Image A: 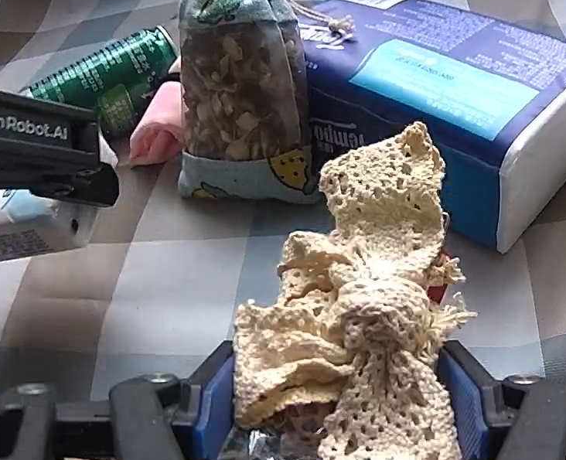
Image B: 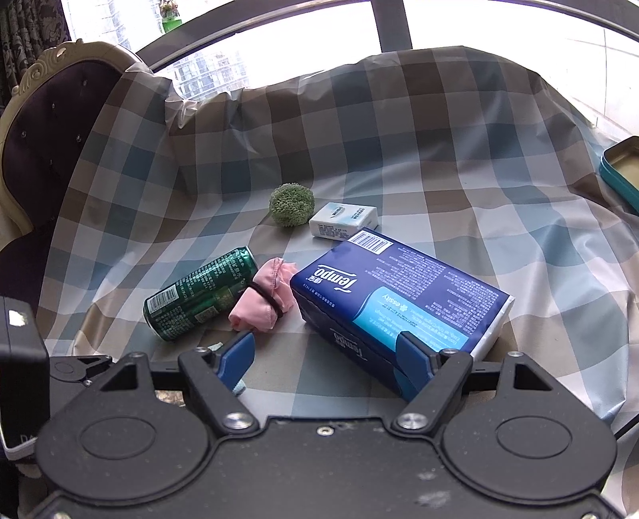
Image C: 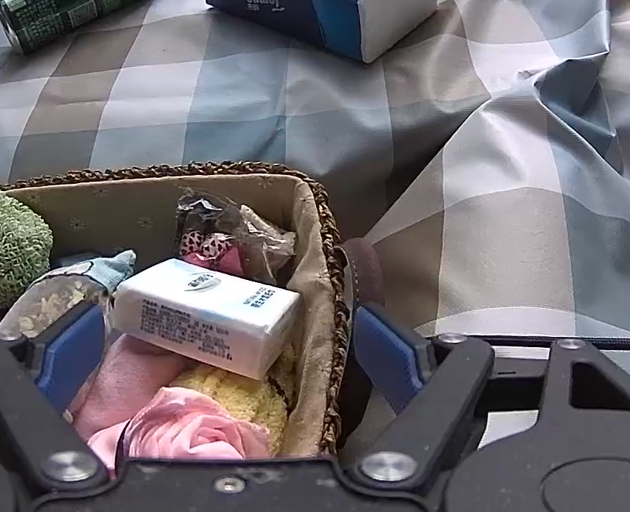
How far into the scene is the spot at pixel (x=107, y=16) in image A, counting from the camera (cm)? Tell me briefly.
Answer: It's 53 centimetres away.
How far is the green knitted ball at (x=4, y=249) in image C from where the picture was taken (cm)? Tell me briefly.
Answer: The depth is 26 centimetres.
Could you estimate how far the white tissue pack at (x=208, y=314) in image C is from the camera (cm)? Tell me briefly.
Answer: Around 23 centimetres.
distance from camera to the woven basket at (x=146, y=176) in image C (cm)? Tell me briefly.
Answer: Maybe 29 centimetres.
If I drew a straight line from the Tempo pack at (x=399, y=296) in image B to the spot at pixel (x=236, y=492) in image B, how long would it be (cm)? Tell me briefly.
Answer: I'd say 19 centimetres.
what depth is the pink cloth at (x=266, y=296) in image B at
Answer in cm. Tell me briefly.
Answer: Close to 28 centimetres.
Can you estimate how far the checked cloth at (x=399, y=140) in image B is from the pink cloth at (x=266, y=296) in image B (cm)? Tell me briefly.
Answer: I'd say 35 centimetres.
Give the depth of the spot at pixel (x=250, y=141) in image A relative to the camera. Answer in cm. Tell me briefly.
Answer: 26 centimetres.
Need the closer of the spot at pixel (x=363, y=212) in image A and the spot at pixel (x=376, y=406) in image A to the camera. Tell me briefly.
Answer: The spot at pixel (x=376, y=406) in image A is closest.
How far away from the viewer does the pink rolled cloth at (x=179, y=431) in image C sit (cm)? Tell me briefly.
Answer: 19 centimetres or so.
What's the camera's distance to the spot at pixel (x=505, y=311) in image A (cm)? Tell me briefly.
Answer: Close to 21 centimetres.
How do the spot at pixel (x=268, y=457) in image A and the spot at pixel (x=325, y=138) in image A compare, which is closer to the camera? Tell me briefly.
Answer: The spot at pixel (x=268, y=457) in image A, I think.
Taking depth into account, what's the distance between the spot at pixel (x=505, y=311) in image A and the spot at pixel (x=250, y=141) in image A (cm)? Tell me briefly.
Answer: 13 centimetres
